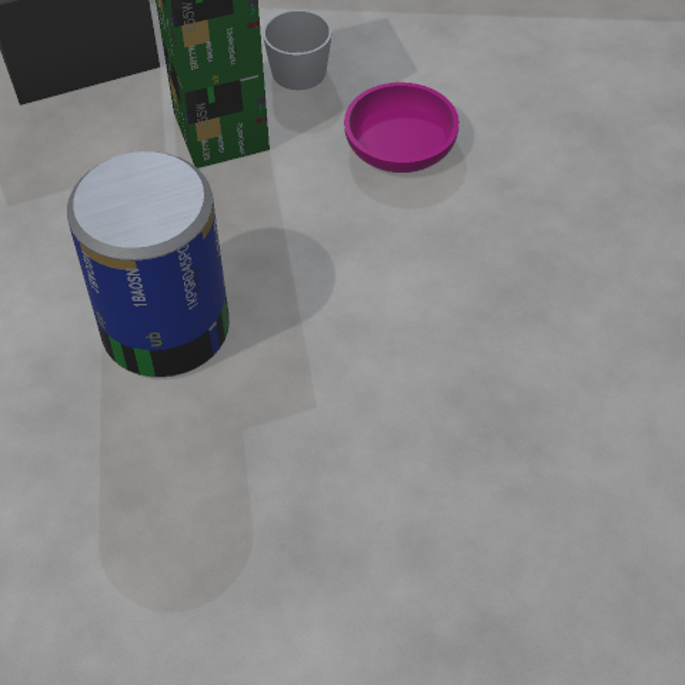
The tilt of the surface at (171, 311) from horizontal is 90 deg.
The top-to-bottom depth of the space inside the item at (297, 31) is 1.3 in.
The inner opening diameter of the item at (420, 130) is 2.6 in.
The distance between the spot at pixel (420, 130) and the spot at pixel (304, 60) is 3.5 in.
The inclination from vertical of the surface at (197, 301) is 0 deg.
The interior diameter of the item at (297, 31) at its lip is 1.7 in.
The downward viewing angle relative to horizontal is 54 deg.
